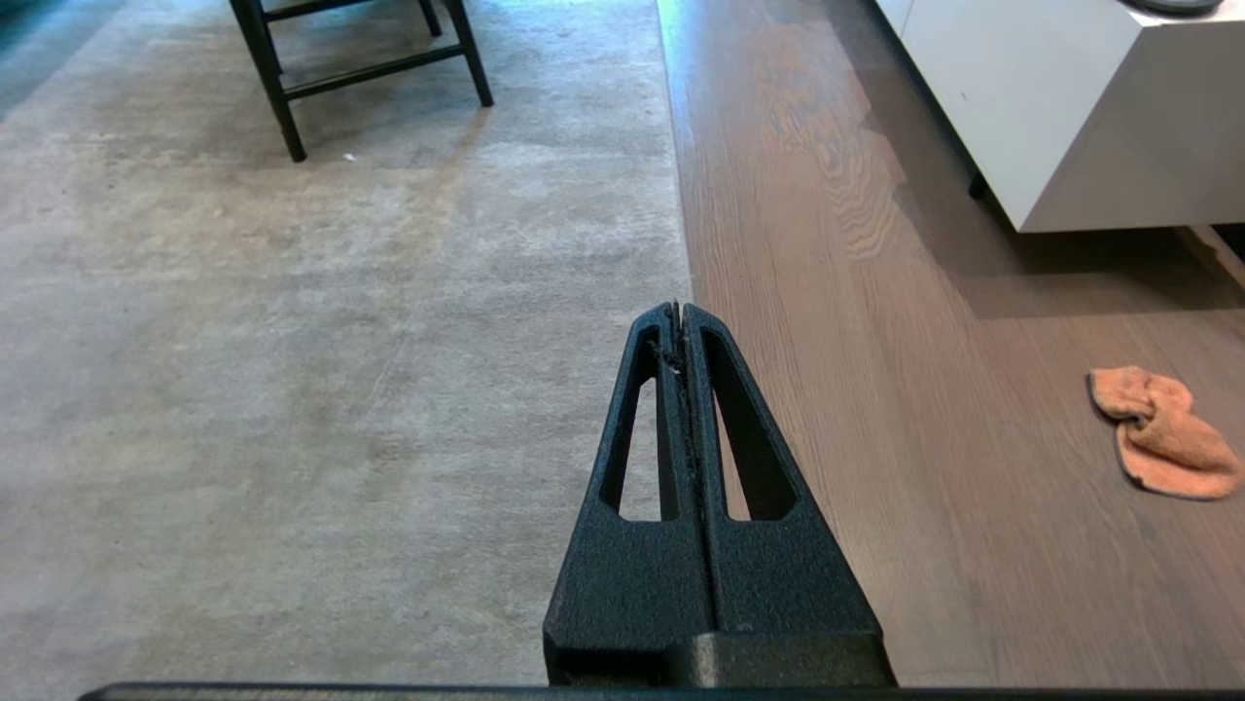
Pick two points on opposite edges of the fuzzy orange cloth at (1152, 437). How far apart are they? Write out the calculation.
Actual size ≈ 11.0 cm
Opposite edges: (1120, 462), (1191, 410)
Size in the image = √((1191 − 1120)² + (462 − 410)²) = 88 px
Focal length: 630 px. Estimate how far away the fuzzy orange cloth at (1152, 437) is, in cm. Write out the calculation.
Distance from the camera = focal length × actual size / size in the image = 630 × 11.0 / 88 = 78.8 cm
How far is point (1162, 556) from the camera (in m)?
0.738
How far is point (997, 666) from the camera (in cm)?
67.4
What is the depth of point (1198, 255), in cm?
103.5
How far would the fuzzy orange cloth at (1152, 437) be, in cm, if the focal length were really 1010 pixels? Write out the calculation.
Distance from the camera = focal length × actual size / size in the image = 1010 × 11.0 / 88 = 126.2 cm
